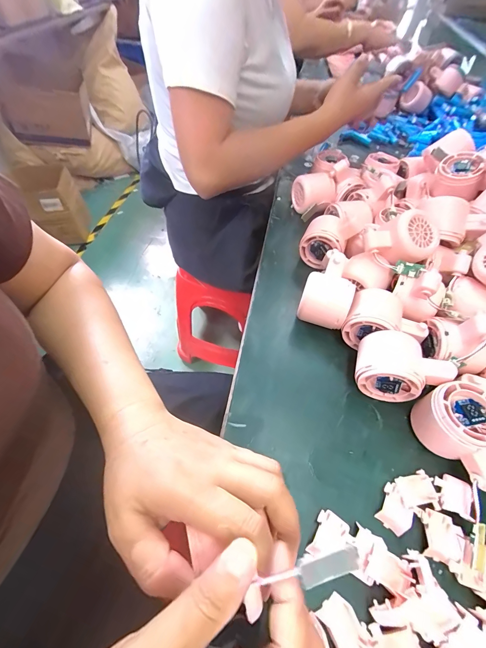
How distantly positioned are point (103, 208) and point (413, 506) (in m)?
2.160

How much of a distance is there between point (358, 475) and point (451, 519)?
2.93 inches

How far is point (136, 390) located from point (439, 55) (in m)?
1.073

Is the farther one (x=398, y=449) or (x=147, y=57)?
(x=147, y=57)

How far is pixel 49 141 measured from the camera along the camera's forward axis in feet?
5.078

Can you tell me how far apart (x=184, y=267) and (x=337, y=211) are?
1.426ft

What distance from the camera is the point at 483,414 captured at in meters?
0.247

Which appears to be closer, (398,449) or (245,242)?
(398,449)

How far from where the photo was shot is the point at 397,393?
0.287 meters

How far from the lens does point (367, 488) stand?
0.824ft

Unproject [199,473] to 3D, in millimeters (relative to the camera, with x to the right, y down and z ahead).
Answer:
(-28, 96, 188)

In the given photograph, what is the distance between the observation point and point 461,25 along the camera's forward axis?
5.218ft

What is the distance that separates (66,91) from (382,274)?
189.5cm

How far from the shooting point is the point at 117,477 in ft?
0.633

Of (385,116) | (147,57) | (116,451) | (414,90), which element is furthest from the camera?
(385,116)

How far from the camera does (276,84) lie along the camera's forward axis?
1.573ft

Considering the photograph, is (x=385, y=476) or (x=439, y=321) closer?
(x=385, y=476)

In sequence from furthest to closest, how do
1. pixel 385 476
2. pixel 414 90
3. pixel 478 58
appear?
1. pixel 478 58
2. pixel 414 90
3. pixel 385 476

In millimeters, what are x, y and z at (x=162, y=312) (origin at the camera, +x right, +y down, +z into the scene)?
(-388, -56, 1399)

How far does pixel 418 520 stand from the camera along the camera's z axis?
0.770ft

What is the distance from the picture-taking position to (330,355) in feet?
1.094

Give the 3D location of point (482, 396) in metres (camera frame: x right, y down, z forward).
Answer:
(0.210, 0.064, 0.255)

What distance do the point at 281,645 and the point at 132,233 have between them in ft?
6.042
